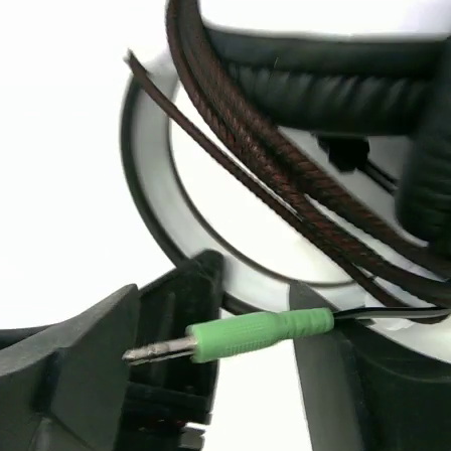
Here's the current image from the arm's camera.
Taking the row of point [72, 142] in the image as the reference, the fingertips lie below it.
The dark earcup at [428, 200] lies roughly 7.9 cm from the fingertips.
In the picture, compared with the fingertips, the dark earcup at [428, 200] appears higher.
